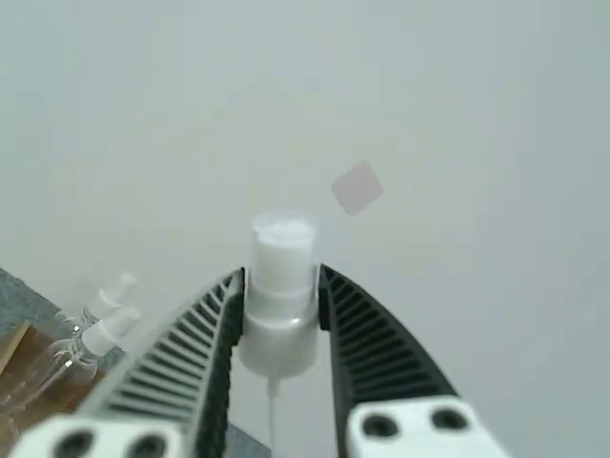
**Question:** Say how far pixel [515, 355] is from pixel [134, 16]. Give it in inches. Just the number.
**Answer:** 28.9

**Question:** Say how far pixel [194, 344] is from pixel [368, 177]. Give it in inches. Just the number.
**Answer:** 18.6

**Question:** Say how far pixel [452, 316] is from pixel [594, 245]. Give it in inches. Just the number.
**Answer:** 10.0

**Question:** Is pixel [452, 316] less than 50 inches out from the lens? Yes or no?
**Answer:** Yes.

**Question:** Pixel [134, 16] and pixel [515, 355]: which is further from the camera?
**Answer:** pixel [515, 355]

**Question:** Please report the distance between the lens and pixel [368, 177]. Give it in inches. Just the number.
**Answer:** 21.6

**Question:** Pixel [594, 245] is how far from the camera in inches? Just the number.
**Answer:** 26.7

